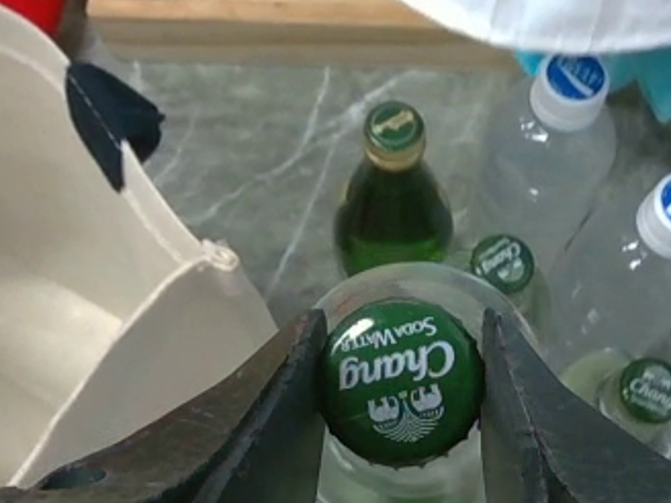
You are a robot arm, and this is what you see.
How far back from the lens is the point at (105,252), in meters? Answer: 0.44 m
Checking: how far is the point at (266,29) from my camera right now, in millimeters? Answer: 542 mm
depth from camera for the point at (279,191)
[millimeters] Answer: 544 mm
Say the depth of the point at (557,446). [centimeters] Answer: 8 cm
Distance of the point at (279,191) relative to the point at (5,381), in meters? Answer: 0.20 m
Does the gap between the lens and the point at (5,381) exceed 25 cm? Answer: Yes
